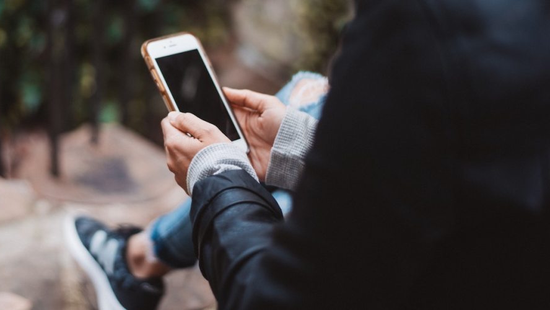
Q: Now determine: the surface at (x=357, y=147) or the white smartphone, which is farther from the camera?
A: the white smartphone
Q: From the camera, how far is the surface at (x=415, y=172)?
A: around 67.3 centimetres
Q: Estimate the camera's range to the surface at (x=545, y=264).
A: around 70.8 centimetres
